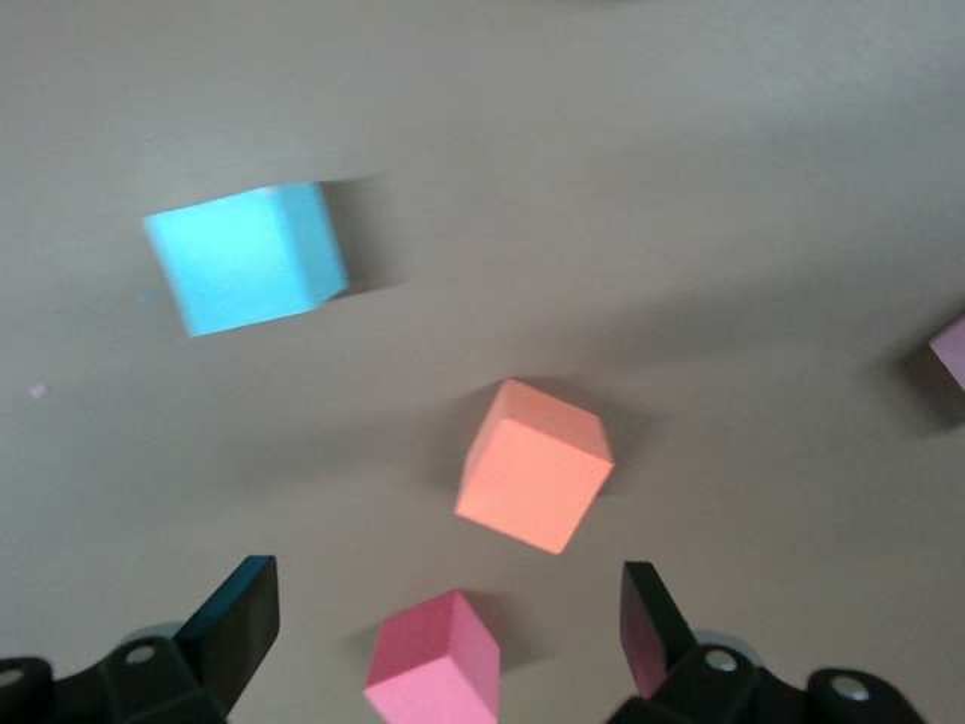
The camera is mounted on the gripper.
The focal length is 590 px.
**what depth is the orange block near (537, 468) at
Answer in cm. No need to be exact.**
29 centimetres or so.

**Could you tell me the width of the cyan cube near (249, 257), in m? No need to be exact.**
Somewhere near 0.06 metres.

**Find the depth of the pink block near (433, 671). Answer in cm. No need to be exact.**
Around 34 centimetres.

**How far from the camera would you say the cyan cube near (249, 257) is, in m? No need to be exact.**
It's 0.27 metres away.

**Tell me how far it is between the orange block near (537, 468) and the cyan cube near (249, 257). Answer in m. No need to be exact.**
My estimate is 0.17 metres.

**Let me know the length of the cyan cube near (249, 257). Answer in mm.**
It measures roughly 85 millimetres.

